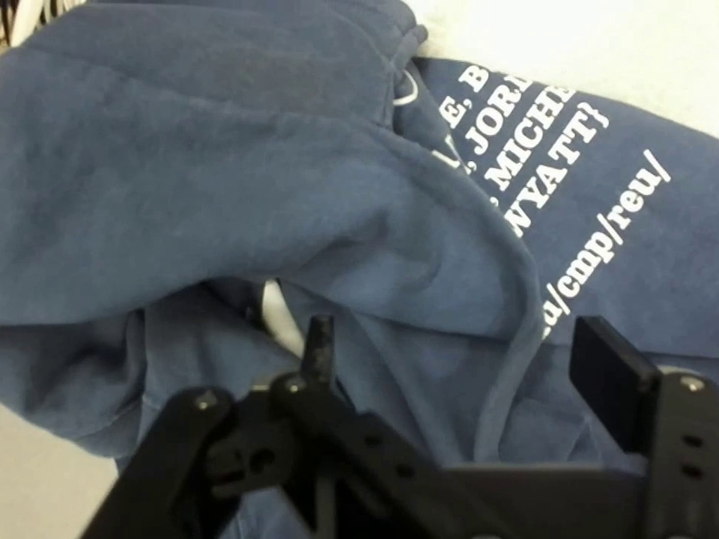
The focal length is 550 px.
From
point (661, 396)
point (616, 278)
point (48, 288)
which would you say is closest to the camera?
point (661, 396)

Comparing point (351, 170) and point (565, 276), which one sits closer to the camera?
point (351, 170)

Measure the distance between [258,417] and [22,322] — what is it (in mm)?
100

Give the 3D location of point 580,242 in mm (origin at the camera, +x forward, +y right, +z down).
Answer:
(216, 86, -11)

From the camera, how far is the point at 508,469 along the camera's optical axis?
0.320 feet

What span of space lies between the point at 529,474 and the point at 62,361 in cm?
18.3

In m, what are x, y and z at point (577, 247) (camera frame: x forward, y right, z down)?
(0.216, 0.085, -0.009)

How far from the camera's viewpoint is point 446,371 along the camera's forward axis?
213 millimetres

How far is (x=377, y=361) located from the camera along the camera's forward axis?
0.212 metres

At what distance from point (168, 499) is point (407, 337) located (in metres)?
0.138

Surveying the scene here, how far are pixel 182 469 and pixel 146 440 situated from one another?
13mm

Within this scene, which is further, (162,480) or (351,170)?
(351,170)

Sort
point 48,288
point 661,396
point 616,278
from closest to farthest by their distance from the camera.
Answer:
point 661,396, point 48,288, point 616,278

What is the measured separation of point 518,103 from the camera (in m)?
0.220

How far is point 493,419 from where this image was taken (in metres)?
0.203

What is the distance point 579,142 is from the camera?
0.705 ft

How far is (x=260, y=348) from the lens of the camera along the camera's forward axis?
0.681 feet

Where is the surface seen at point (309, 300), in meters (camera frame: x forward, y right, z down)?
(0.217, -0.020, 0.012)

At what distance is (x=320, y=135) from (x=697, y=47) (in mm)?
153

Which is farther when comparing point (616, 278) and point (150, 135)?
point (616, 278)

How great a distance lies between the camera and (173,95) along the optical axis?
17.5 centimetres

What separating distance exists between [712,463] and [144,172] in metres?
0.165

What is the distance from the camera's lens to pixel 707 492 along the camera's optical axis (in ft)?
0.267
